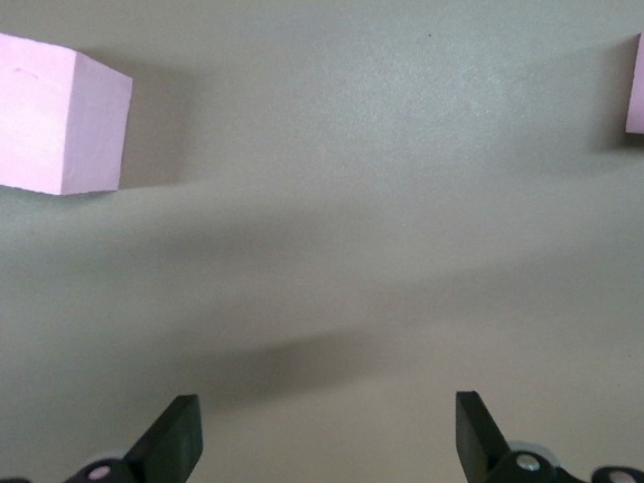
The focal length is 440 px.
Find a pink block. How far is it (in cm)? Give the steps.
Pixel: (63, 103)
Edge pixels: (46, 191), (66, 48)
Size in the image = sqrt((66 - 46)^2 + (191 - 48)^2) = 144 px
Real size: about 6.2 cm
Depth = focal length * real size / size in the image = 440 * 6.2 / 144 = 18.9 cm
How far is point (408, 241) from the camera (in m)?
0.27
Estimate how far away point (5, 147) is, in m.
0.18
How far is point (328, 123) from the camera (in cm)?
25.1
